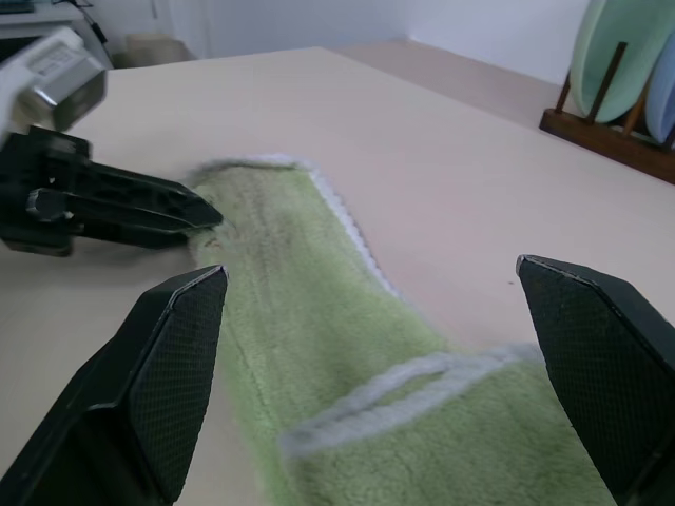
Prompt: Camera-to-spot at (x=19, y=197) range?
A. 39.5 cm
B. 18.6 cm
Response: B. 18.6 cm

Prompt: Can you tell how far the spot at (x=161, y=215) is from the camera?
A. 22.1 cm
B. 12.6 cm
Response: A. 22.1 cm

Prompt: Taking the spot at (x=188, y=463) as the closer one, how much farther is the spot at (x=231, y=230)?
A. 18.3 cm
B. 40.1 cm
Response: A. 18.3 cm

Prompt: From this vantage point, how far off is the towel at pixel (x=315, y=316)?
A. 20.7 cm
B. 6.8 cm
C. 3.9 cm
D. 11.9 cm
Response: A. 20.7 cm

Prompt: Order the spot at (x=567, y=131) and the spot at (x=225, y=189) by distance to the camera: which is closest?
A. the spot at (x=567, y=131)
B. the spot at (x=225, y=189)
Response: B. the spot at (x=225, y=189)

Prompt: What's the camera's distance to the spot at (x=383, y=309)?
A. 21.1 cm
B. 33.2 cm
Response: A. 21.1 cm

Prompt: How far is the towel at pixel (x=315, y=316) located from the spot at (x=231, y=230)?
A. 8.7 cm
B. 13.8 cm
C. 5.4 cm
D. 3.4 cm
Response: A. 8.7 cm

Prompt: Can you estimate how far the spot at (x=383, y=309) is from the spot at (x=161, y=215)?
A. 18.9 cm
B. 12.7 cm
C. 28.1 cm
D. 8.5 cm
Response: B. 12.7 cm

